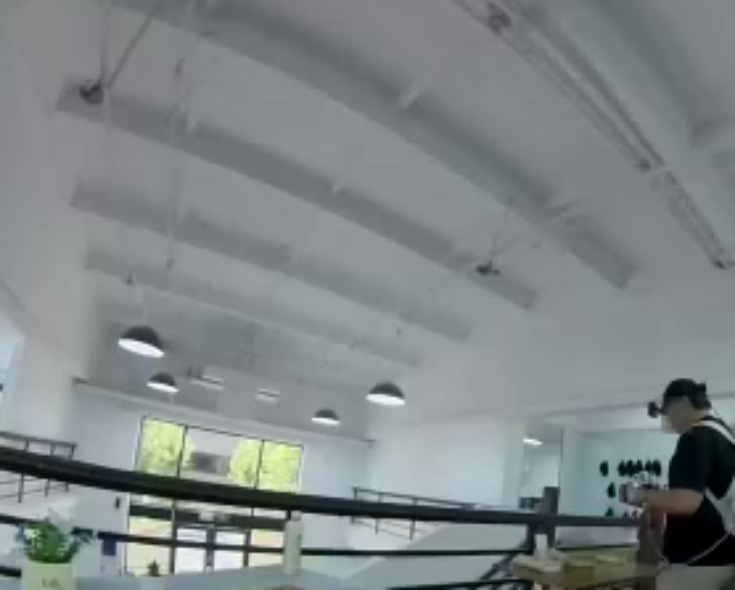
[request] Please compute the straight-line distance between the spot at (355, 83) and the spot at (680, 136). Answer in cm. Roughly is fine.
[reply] approx. 218 cm
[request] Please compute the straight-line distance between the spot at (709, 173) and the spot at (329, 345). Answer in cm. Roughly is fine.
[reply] approx. 582 cm
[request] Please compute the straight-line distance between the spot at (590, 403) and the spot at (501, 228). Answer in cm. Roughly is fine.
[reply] approx. 205 cm
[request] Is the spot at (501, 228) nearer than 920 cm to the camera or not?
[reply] yep
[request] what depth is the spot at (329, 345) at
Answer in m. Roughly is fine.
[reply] approx. 6.93 m
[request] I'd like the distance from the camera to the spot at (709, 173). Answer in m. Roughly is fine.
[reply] approx. 2.19 m
